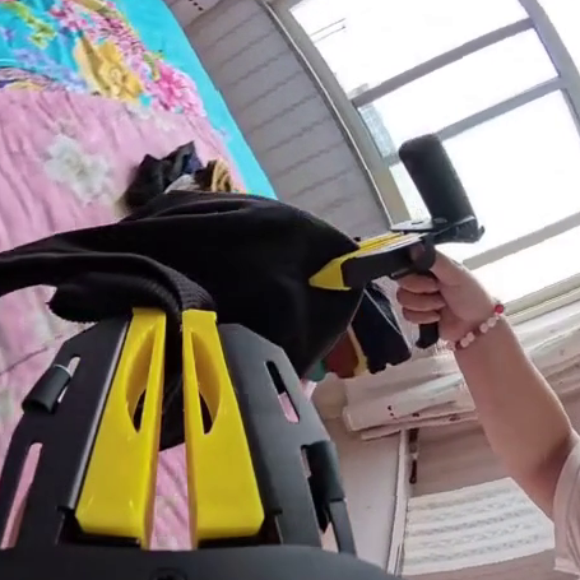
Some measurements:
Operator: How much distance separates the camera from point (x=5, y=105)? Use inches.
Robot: 17.7 in from the camera.
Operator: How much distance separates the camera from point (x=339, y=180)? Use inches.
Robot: 85.9 in from the camera.
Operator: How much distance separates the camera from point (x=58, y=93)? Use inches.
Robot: 22.9 in from the camera.
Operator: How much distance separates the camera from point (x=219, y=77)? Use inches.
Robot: 79.5 in from the camera.
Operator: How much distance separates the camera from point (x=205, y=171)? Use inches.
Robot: 30.1 in from the camera.
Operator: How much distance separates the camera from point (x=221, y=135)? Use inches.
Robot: 51.5 in from the camera.
